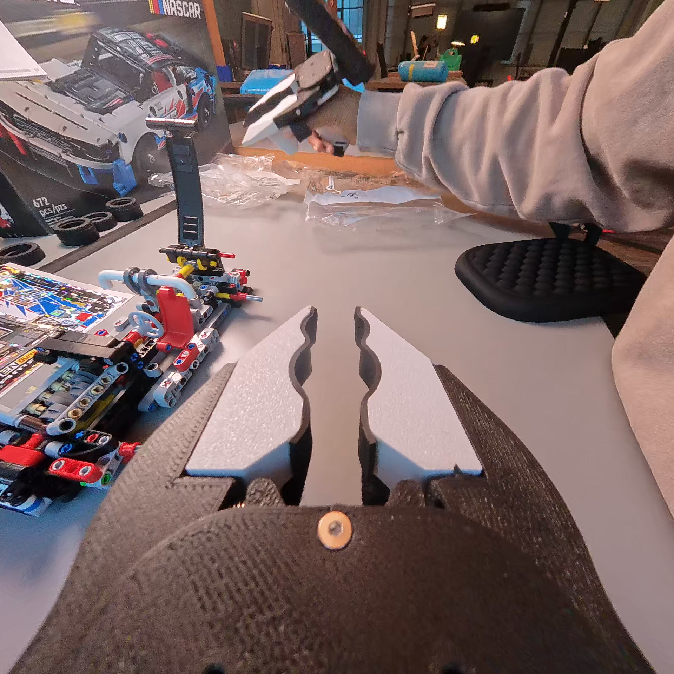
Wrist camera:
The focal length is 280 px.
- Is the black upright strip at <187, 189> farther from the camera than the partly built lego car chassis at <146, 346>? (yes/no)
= yes
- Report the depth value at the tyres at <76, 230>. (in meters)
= 0.368
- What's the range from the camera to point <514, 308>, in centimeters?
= 26.1
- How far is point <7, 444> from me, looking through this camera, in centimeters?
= 15.5
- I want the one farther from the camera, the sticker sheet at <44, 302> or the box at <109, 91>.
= box
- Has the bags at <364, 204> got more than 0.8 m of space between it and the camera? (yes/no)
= no
